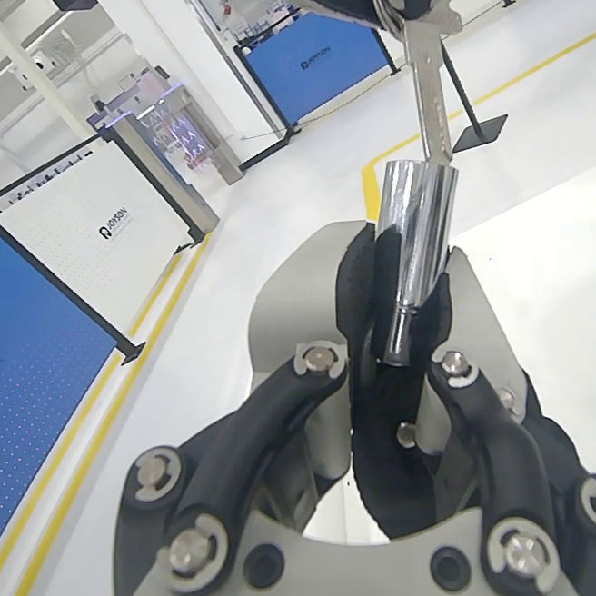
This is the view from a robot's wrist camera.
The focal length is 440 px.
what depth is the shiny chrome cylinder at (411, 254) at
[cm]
The z-distance from the camera to the shiny chrome cylinder at (411, 254) is 10.9 centimetres.

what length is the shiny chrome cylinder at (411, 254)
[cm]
Based on the photo, the length of the shiny chrome cylinder at (411, 254) is estimated at 5.1 centimetres.

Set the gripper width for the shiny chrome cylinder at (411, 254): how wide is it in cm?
To fit around the shiny chrome cylinder at (411, 254), the fingers should spread 1.8 centimetres.

